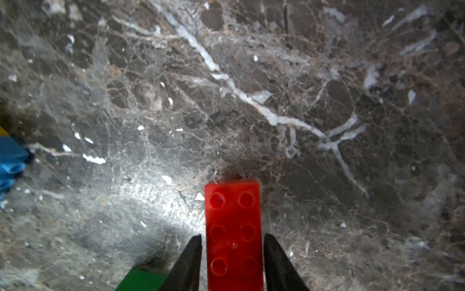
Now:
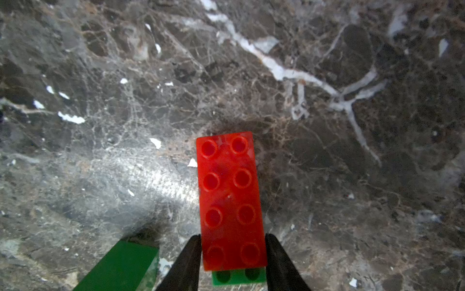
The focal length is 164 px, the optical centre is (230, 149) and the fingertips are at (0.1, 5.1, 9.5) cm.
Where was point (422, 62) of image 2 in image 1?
[395, 109]
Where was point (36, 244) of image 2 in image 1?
[54, 272]
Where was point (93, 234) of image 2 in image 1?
[107, 263]
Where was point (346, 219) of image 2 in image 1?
[341, 246]
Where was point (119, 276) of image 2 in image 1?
out of view
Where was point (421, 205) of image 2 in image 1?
[408, 233]
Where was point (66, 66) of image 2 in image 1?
[92, 116]
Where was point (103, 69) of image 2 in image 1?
[123, 118]
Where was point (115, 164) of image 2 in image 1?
[130, 198]
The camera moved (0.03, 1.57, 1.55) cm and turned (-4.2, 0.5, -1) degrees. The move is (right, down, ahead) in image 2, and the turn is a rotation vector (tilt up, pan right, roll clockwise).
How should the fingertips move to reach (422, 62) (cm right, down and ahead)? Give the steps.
Match in image 1: (395, 109)
Lens distortion: small
Without the rotation = (395, 109) rotated by (4.2, -0.5, 1) degrees = (396, 99)
Parallax in y = 99 - 62 = 37 px
Pixels from centre = 99 - 149 = -50 px
Depth = (focal length · move down - pixels from centre · move ahead) / parallax = (164 · 1.57 - (-50) · 1.55) / 37 = (257.48 - (-77.5)) / 37 = 334.98 / 37 = 9.1 cm
Right of the camera ≈ 10.8 cm
Down from the camera ≈ -4.5 cm
From the fingertips = (right, down, depth) - fingertips = (10.8, -4.5, 9.1) - (0.1, 5.1, 9.5) = (10.7, -9.6, -0.4) cm
If I closed now, would that point be between the fingertips? no
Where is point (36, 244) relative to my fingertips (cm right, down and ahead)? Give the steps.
Match in image 1: (54, 272)
Lens distortion: small
Without the rotation = (54, 272) rotated by (4.2, -0.5, 1) degrees = (58, 252)
Parallax in x = 58 - 36 = 22 px
Pixels from centre = 58 - 230 = -172 px
Depth = (focal length · move right - pixels from centre · move ahead) / parallax = (164 · 0.03 - (-172) · 1.55) / 22 = (4.92 - (-266.6)) / 22 = 271.52 / 22 = 12.3 cm
Right of the camera ≈ -14.7 cm
Down from the camera ≈ 6.6 cm
From the fingertips = (right, down, depth) - fingertips = (-14.7, 6.6, 12.3) - (0.1, 5.1, 9.5) = (-14.8, 1.5, 2.8) cm
If I closed now, would that point be between the fingertips? no
